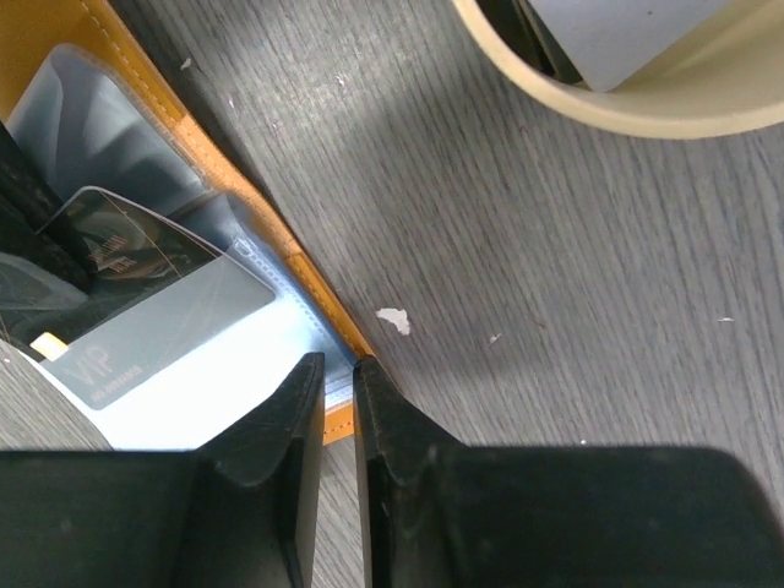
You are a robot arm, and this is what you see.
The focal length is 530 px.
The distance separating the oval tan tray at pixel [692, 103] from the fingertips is 10 centimeters.
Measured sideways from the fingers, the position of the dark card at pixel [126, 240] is 5 centimeters left.
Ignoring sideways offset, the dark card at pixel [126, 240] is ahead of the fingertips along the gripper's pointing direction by 1 centimeter.
